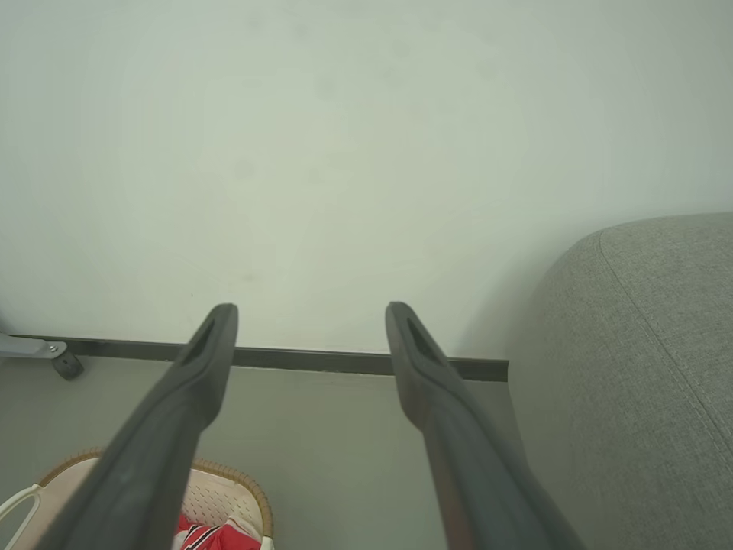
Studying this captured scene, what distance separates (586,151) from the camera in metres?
0.417

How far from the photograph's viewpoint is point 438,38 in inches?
14.67

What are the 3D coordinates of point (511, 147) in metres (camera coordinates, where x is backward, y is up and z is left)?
(-0.422, 0.135, -0.154)

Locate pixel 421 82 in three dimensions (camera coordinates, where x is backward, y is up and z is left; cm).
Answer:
(-39.5, 19.4, -5.4)

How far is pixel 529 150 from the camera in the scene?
42.2cm

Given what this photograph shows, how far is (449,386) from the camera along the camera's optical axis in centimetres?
8.0

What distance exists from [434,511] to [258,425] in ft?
0.973

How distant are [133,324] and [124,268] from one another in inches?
5.32

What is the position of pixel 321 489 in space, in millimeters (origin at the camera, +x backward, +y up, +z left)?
(-496, -303, 62)

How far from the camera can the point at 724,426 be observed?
20.6 cm

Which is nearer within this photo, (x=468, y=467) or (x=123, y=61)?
(x=468, y=467)

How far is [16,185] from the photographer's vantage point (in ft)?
1.680

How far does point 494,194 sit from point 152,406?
44.5cm

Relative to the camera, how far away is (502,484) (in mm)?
61

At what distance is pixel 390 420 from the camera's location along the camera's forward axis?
0.579 m

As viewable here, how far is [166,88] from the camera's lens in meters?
0.421

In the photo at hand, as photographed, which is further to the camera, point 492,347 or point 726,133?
point 492,347

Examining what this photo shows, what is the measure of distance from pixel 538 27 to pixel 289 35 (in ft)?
0.765

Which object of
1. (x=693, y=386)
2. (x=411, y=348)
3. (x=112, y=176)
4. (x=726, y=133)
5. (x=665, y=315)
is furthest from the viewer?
(x=112, y=176)

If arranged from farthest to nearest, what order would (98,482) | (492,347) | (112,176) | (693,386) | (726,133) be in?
(492,347)
(112,176)
(726,133)
(693,386)
(98,482)

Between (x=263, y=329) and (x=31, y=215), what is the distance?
1.371ft

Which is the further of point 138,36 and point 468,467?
point 138,36

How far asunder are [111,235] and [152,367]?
0.289 m
